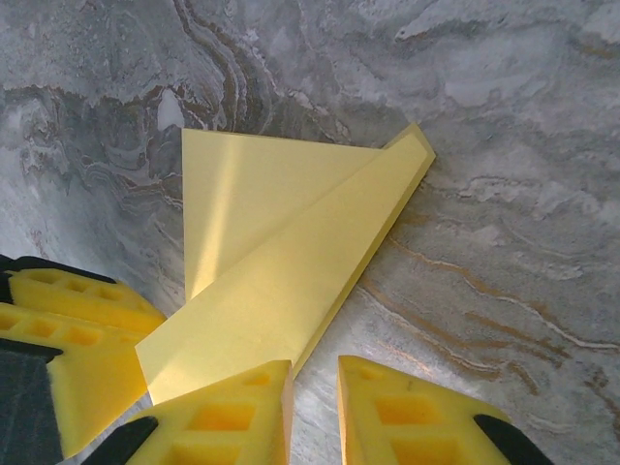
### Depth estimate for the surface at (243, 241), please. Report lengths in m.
I'd say 0.136 meters.

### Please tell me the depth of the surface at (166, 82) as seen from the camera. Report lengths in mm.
Around 165 millimeters.

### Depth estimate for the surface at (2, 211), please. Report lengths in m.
Looks like 0.362 meters.

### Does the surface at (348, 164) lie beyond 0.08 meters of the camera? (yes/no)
Yes.

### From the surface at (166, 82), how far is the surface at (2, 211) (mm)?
Estimated: 310 millimeters.

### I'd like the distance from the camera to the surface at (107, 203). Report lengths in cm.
Around 21.6 centimeters.

